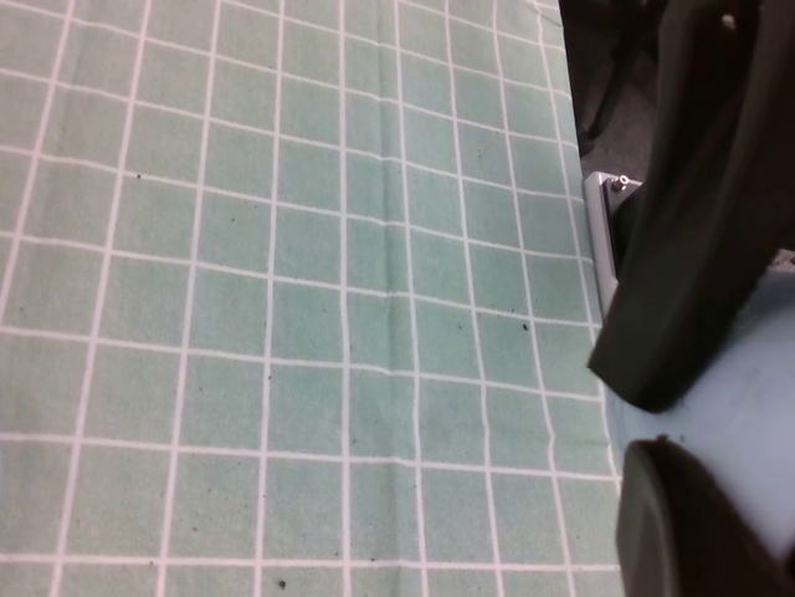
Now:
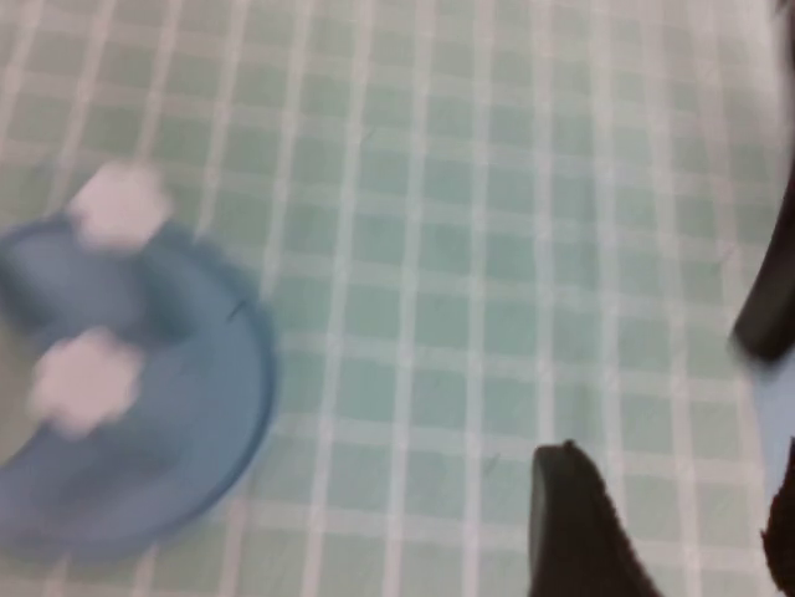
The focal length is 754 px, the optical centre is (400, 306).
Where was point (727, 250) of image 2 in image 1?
[532, 317]
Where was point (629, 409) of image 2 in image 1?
[443, 494]
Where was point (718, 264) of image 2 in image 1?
[524, 331]
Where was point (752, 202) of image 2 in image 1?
[551, 269]
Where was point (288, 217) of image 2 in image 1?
[25, 269]
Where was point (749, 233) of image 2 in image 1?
[551, 300]
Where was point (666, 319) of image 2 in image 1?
[477, 390]
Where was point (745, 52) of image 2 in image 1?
[536, 125]
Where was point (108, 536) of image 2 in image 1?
out of view
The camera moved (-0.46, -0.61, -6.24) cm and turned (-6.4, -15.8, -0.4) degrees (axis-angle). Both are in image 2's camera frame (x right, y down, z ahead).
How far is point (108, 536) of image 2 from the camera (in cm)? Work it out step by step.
In image 1: out of view, so can't triangulate
Depth by eye ≈ 35.8 cm
